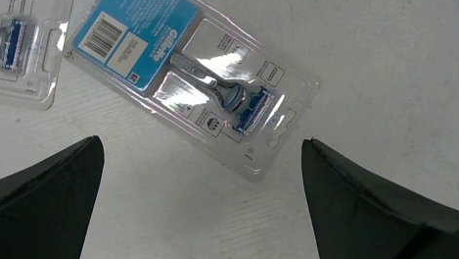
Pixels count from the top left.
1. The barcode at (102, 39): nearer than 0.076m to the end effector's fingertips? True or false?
False.
